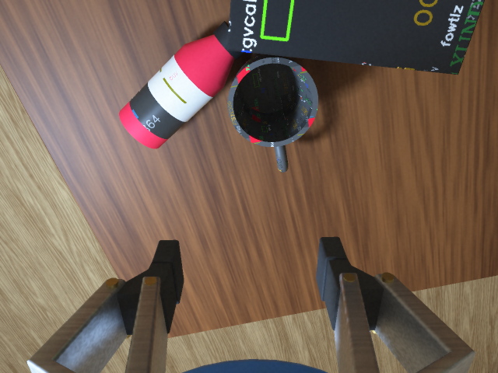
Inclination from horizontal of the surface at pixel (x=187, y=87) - 4 deg
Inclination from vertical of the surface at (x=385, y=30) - 90 deg
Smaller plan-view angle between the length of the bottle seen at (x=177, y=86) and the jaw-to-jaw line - 41 deg
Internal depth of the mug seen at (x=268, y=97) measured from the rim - 6.7 cm
